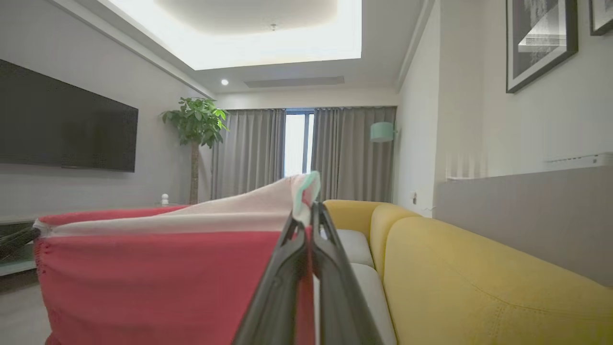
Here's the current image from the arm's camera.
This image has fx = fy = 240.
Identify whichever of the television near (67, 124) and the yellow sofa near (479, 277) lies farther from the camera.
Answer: The television is further away.
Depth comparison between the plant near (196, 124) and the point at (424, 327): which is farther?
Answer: It would be the plant near (196, 124).
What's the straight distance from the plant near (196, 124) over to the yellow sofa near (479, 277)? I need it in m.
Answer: I get 3.42 m.
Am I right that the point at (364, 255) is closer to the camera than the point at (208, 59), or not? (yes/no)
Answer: yes
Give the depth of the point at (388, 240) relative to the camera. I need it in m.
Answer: Maybe 1.38 m.
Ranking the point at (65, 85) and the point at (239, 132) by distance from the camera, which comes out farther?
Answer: The farther one is the point at (239, 132).
